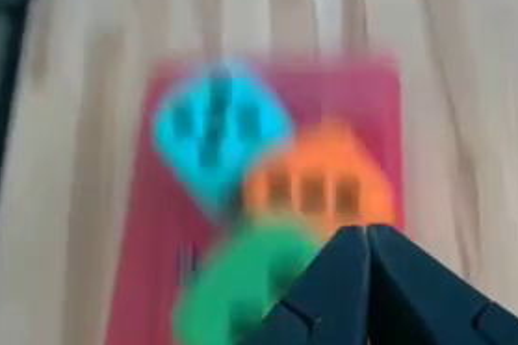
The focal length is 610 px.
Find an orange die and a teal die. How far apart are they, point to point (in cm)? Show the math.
Orange die: pixel (318, 180), depth ≈ 38.2 cm
Teal die: pixel (223, 121), depth ≈ 41.0 cm
Difference across the image ≈ 7.5 cm
Depth difference = 41.0 - 38.2 = 2.8 cm
Total distance = sqrt(difference across the image^2 + depth difference^2) = sqrt(7.5^2 + 2.8^2) = 8.0 cm
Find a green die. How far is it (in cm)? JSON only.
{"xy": [249, 271], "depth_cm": 28.5}
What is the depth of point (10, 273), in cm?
46.6
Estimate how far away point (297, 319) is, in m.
0.070
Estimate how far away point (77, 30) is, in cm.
56.6
